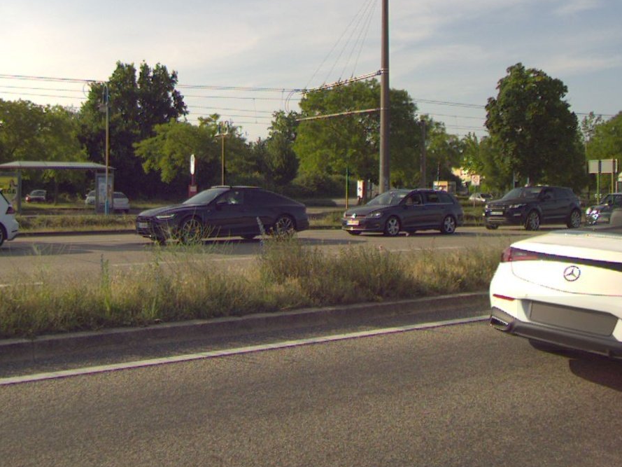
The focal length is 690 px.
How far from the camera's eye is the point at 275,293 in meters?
7.14

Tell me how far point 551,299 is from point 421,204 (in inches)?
737

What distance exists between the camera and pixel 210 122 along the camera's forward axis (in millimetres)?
51339

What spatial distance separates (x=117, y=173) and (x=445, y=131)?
3255cm

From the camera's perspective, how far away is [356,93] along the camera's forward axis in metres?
53.0

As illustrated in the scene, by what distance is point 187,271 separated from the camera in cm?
720

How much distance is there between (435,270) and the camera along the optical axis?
16.0ft

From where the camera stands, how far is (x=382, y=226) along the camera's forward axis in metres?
21.8

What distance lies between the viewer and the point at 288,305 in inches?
276

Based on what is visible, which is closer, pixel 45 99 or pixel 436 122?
pixel 45 99

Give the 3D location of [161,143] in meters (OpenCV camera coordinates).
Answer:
(-11.09, -6.45, 50.38)

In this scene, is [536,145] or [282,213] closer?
[282,213]

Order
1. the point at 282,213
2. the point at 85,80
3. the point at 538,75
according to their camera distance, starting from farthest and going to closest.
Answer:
1. the point at 85,80
2. the point at 538,75
3. the point at 282,213

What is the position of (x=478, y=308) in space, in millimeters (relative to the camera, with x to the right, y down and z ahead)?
(1001, 430, 4561)

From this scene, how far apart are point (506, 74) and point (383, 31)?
20.6 ft

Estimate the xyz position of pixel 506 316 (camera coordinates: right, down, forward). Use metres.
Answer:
(1.13, 0.46, 4.43)

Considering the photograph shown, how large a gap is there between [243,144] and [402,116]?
1188cm

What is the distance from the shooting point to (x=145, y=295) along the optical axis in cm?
629

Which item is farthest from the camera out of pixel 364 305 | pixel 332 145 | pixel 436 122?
pixel 436 122

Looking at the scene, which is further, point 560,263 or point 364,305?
point 364,305

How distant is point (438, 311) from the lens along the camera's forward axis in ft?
15.4

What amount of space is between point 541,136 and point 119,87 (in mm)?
53838

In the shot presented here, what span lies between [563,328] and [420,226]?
1886 cm
